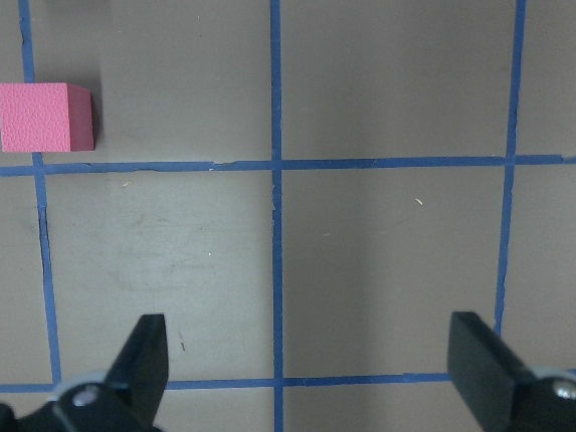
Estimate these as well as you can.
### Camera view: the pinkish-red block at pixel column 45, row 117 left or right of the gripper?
Left, as far as I can tell.

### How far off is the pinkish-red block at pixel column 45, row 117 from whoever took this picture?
40.7 centimetres or so.

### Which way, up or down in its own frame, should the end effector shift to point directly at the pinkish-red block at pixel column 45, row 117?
Go up.

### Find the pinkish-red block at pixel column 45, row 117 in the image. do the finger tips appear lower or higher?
The finger tips are lower in the image.

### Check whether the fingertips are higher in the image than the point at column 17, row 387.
Yes.

